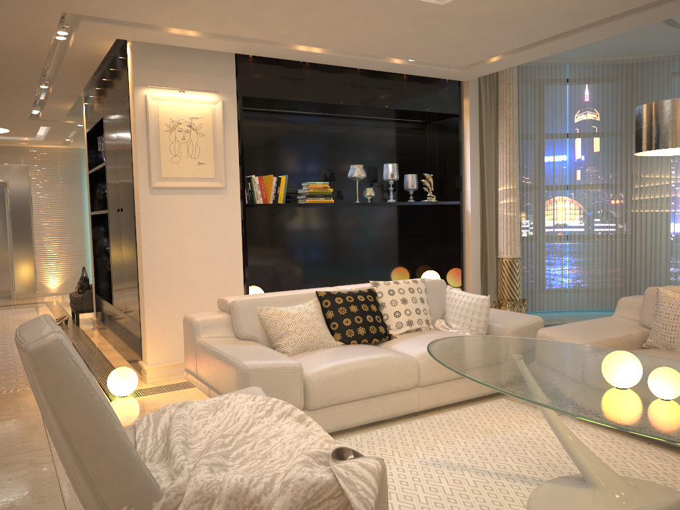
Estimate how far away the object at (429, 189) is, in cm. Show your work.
Edge pixels: (426, 173), (430, 201)
Actual span ≈ 30.0 cm
Span in pixels = √((430 - 426)² + (201 - 173)²) = 28 px
Focal length ≈ 590 px
Distance = focal length · actual span / span in pixels = 590 · 30.0 / 28 = 632.1 cm
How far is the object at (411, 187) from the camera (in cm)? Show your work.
Edge pixels: (411, 173), (411, 202)
Actual span ≈ 30.7 cm
Span in pixels = 202 - 173 = 29 px
Distance = focal length · actual span / span in pixels = 590 · 30.7 / 29 = 624.6 cm
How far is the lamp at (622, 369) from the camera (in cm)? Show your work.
Edge pixels: (601, 369), (642, 369)
Actual span ≈ 16.0 cm
Span in pixels = 642 - 601 = 41 px
Distance = focal length · actual span / span in pixels = 590 · 16.0 / 41 = 230.2 cm
